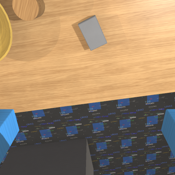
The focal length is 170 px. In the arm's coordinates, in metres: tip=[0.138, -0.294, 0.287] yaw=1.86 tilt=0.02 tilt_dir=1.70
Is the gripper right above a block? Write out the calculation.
Block: pixel (92, 33)
Where the gripper would land: (90, 36)
Offset right in the image ~ 0.004 m
Offset up in the image ~ 0.005 m
Image right, in the arm's axes = (cos(yaw), sin(yaw)) = (cos(1.86), sin(1.86)) = (-0.285, 0.958)
Image up, in the arm's axes = (-sin(yaw), cos(yaw)) = (-0.958, -0.285)
Move = offset right * image right + offset up * image up = 0.004 * (-0.285, 0.958) + 0.005 * (-0.958, -0.285) = (-0.006, 0.002) m
Goal = tip + move = (0.138, -0.294) + (-0.006, 0.002) = (0.132, -0.292) m
Distance to move = sqrt((-0.006)**2 + 0.002**2) = 0.006 m
Lined up (within 0.02 m)? 0.006 < 0.02, so yes
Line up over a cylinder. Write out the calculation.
Cylinder: pixel (28, 8)
Where the gripper would land: (90, 36)
Offset right in the image ~ -0.091 m
Offset up in the image ~ 0.044 m
Image right, in the arm's axes = (cos(yaw), sin(yaw)) = (cos(1.86), sin(1.86)) = (-0.285, 0.958)
Image up, in the arm's axes = (-sin(yaw), cos(yaw)) = (-0.958, -0.285)
Move = offset right * image right + offset up * image up = -0.091 * (-0.285, 0.958) + 0.044 * (-0.958, -0.285) = (-0.016, -0.100) m
Goal = tip + move = (0.138, -0.294) + (-0.016, -0.100) = (0.122, -0.394) m
Distance to move = sqrt((-0.016)**2 + (-0.100)**2) = 0.101 m
Lined up before moving (within 0.02 m)? 0.101 >= 0.02, so no
